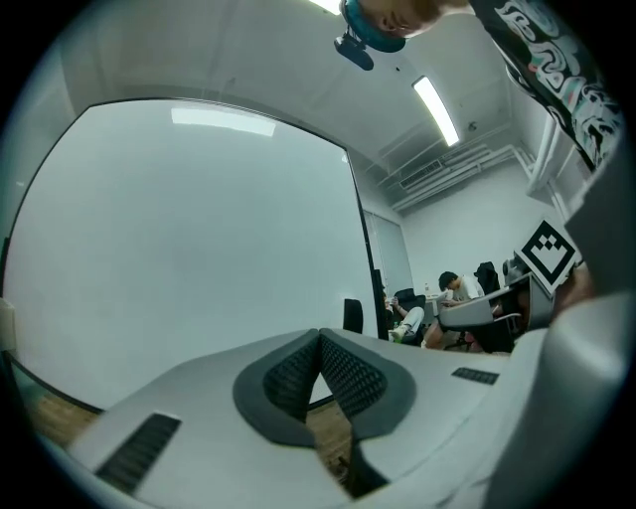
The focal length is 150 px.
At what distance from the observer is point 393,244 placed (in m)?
2.89

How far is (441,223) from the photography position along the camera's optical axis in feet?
9.02

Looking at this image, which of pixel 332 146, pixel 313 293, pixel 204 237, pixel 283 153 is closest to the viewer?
pixel 204 237

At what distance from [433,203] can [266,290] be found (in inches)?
159.20

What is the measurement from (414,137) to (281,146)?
117.92 inches

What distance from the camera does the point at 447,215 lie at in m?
2.65

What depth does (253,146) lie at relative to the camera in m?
0.35

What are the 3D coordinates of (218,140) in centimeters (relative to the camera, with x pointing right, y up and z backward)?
(-26.8, 30.3, -29.8)

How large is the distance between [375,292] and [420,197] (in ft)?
11.63

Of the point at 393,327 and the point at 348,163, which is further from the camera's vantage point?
the point at 393,327

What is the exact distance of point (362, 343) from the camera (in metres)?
0.08

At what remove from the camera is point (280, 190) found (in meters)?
0.36

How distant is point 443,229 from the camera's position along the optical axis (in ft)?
8.88

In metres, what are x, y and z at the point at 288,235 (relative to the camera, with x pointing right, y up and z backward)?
(-0.069, 0.044, -0.340)

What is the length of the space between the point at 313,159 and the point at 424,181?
3.27 meters

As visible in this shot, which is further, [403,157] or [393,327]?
[403,157]

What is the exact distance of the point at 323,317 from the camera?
0.33 metres

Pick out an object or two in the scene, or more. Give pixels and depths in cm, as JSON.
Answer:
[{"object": "eraser", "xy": [353, 314], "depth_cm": 33.5}]
